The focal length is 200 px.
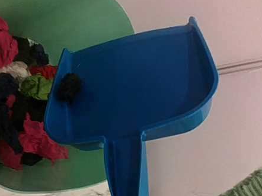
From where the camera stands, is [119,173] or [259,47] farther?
[259,47]

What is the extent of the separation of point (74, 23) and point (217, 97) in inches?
24.06

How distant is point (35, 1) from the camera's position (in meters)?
0.20

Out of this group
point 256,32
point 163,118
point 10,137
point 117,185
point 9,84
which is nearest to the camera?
point 117,185

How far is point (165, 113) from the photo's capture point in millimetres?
126

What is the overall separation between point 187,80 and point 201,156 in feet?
2.13

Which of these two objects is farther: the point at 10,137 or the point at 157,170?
the point at 157,170

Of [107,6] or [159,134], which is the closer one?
[159,134]

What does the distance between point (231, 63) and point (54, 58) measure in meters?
0.61

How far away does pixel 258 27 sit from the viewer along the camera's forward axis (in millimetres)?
435

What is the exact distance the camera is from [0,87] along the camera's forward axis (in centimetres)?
19.0

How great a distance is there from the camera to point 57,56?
314 millimetres

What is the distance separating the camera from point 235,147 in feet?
2.10

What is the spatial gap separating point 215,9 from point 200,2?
1.79 inches

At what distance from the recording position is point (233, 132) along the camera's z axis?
653mm

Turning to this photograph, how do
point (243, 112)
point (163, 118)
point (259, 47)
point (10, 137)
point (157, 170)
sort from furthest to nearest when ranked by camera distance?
point (157, 170), point (243, 112), point (259, 47), point (10, 137), point (163, 118)

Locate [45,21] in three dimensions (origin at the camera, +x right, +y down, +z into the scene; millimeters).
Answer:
(-117, -108, 248)

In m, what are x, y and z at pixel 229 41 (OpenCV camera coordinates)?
(0.280, -0.166, 0.515)

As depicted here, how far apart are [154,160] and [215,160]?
9.89 inches

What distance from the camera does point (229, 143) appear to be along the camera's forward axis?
65.4cm

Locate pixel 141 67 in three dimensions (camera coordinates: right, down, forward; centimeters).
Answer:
(0.8, -2.3, 15.0)

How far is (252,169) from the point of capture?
58.7 centimetres

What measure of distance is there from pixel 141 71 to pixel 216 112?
638mm
